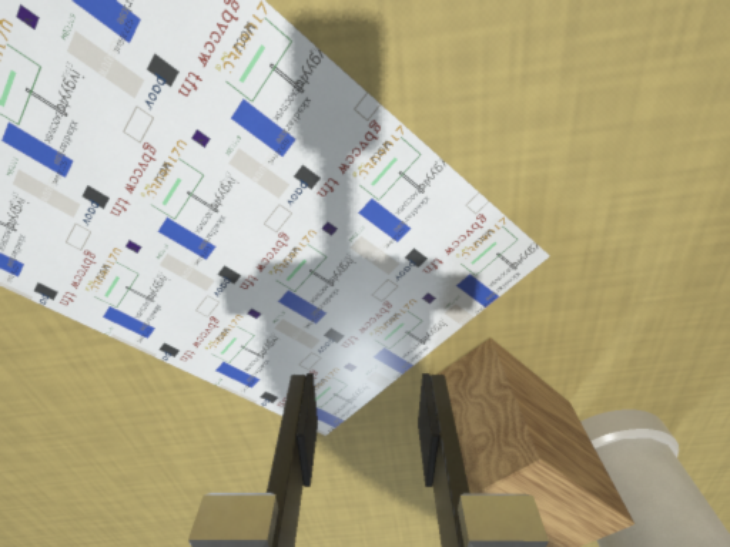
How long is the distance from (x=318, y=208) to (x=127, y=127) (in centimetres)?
9.4

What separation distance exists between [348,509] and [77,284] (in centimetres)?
29.9

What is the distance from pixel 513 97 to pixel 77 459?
1.302 feet

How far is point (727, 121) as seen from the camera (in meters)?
0.200

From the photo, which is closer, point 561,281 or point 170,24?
point 170,24

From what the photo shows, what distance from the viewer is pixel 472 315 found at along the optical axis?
10.32 inches

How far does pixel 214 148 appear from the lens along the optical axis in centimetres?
19.8

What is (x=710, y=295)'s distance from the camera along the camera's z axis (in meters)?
0.260

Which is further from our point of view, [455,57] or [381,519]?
[381,519]

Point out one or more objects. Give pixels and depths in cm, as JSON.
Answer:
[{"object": "block", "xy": [531, 446], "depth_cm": 20.9}]

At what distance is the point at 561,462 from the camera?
21.9 cm

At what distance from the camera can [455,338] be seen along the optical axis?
0.273 meters

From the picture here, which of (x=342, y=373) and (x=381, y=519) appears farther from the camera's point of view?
(x=381, y=519)

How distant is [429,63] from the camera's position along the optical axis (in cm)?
18.1

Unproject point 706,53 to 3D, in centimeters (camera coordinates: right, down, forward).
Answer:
(14.8, -9.5, 18.3)

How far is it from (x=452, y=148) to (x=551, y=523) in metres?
0.213

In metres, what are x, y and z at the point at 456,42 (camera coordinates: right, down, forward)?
(0.039, -0.097, 0.177)

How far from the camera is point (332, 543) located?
1.401ft
